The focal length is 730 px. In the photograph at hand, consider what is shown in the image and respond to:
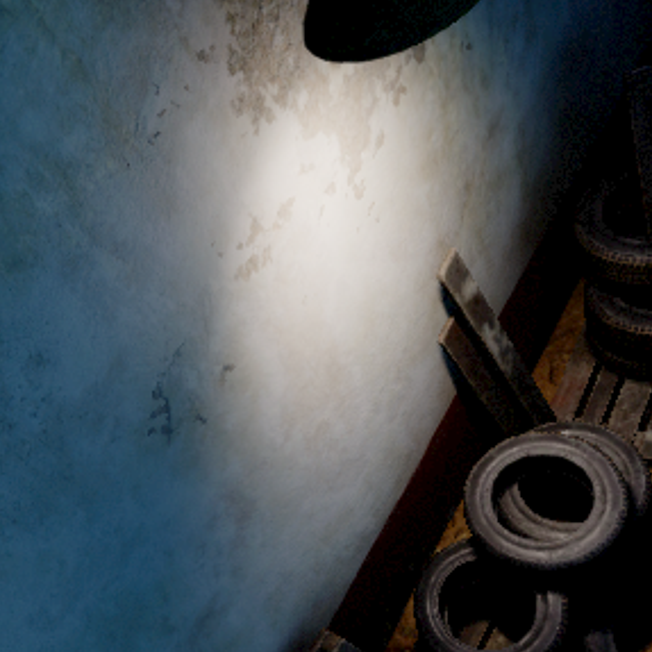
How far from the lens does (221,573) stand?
8.66 feet

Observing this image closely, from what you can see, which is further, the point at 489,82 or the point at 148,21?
the point at 489,82

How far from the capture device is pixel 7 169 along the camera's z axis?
1614 millimetres

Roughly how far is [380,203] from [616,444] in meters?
1.71

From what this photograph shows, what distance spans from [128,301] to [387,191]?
1332 millimetres

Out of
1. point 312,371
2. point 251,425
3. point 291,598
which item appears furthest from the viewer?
point 291,598

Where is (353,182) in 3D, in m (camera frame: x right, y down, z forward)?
(0.07, -0.50, 2.79)

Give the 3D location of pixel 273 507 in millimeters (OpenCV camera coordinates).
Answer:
(-217, 729, 2838)

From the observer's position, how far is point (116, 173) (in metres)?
1.88

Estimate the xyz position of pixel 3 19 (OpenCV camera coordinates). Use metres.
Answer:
(-0.69, -0.65, 1.55)

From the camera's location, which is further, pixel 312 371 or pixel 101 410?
pixel 312 371

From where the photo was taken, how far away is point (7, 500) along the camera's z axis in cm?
176

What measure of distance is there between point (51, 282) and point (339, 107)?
127 centimetres

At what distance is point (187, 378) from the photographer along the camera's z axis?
2.26 meters

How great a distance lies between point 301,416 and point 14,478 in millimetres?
1294

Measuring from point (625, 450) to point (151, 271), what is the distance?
2582mm

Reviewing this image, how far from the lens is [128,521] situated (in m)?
2.16

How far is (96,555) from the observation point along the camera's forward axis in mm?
2074

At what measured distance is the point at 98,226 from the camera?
1860mm

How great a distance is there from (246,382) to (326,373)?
1.62 feet

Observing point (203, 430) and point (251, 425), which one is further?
point (251, 425)

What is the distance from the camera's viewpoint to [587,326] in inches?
178

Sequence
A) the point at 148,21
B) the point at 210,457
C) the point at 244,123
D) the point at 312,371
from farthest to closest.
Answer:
the point at 312,371
the point at 210,457
the point at 244,123
the point at 148,21
